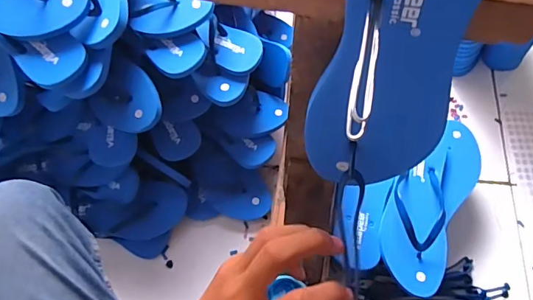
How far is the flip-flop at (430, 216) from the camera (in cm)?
65.2
